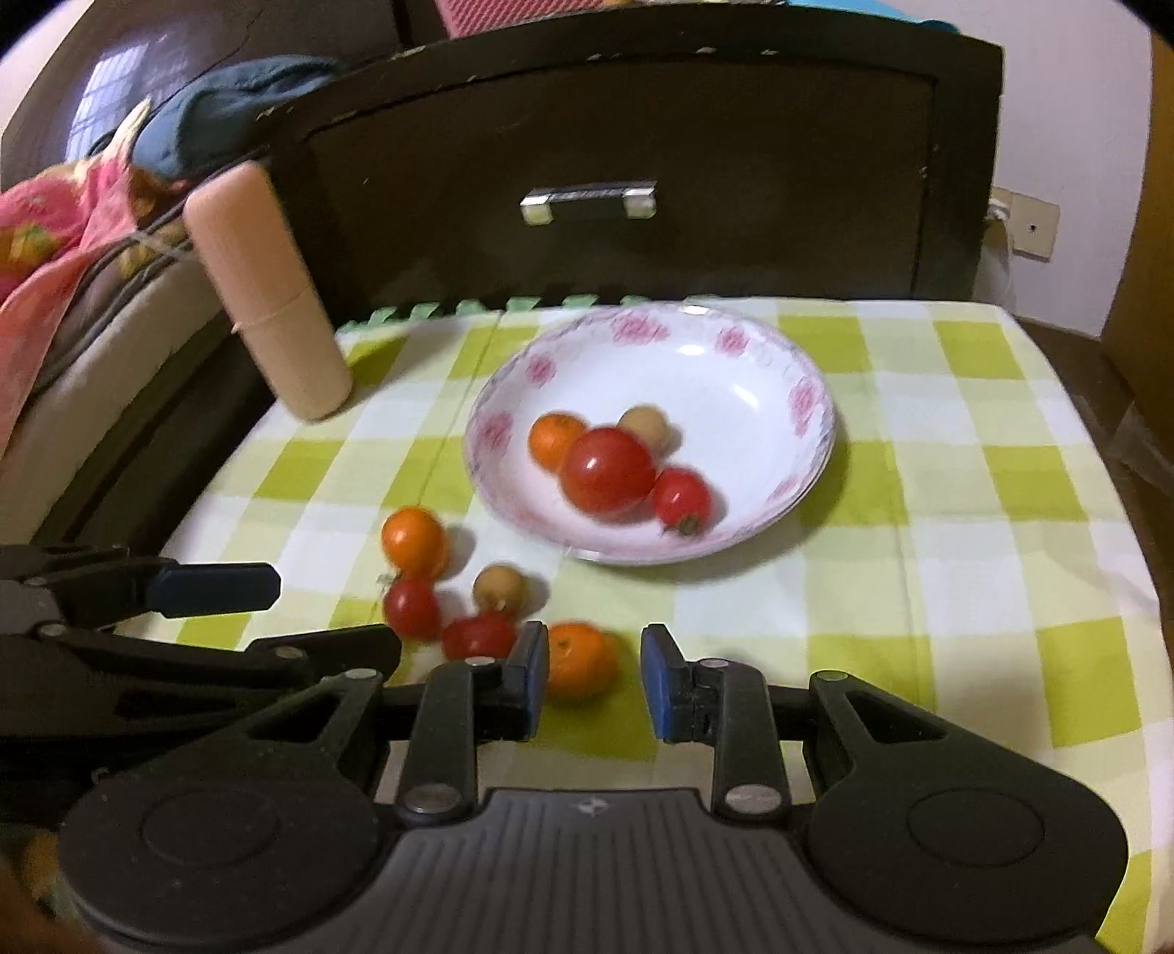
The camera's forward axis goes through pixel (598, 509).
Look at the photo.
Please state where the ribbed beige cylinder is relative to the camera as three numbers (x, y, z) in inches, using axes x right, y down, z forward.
(-8.0, -6.5, 9.0)
